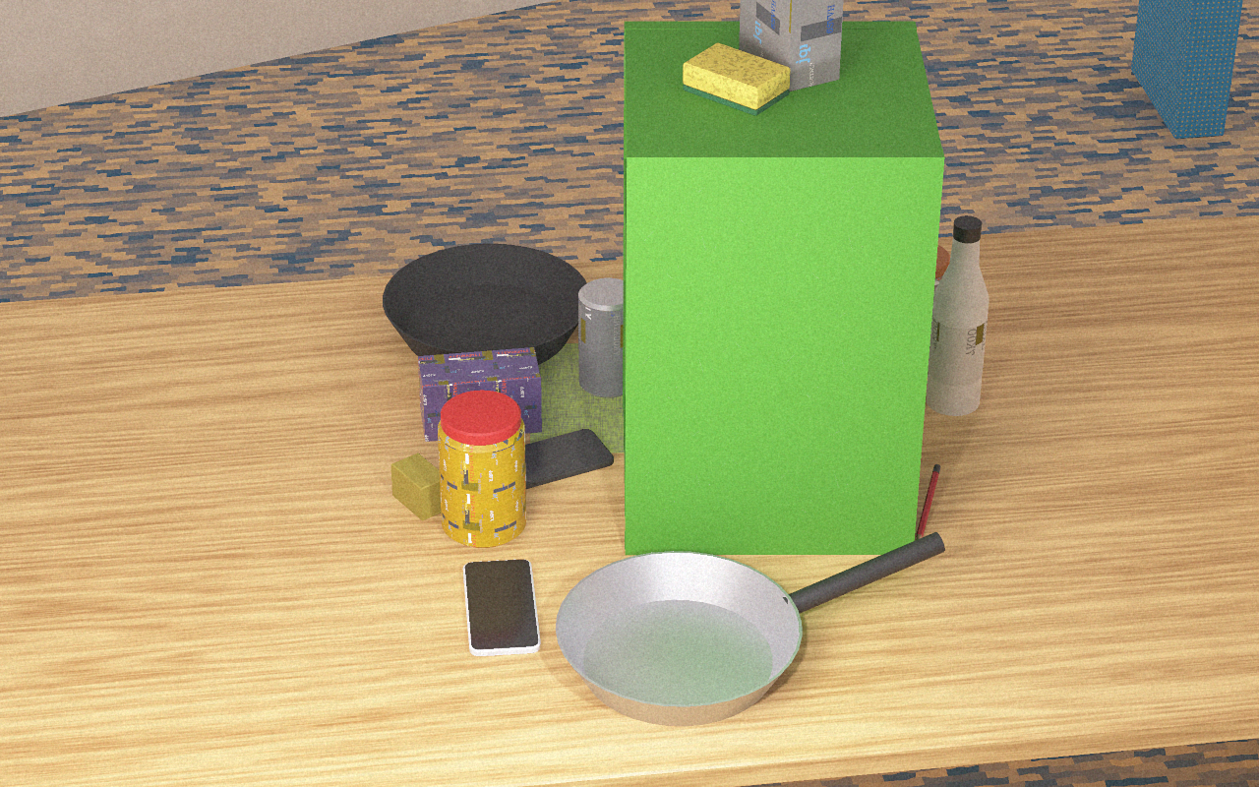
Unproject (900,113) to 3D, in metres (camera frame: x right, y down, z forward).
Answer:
(0.261, -0.270, 2.641)

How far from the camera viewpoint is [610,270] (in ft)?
10.81

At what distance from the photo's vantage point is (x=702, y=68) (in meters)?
2.65

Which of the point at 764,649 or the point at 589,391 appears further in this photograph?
the point at 589,391

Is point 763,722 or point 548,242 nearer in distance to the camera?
point 763,722

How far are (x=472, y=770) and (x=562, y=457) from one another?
1.629 feet

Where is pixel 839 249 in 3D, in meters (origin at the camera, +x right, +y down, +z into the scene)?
(0.201, -0.138, 2.624)

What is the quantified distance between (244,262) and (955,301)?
1957 millimetres

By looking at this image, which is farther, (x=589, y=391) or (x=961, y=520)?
(x=589, y=391)

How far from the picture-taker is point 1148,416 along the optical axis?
3.04 m

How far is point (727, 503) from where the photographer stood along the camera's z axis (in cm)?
279.2

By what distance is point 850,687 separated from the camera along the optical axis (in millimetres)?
2657

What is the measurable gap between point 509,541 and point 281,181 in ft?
7.07

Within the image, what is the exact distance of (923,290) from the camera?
265.1 cm

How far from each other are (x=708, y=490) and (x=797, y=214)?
1.091 ft

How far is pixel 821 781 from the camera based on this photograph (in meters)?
3.57

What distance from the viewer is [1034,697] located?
2.65 meters
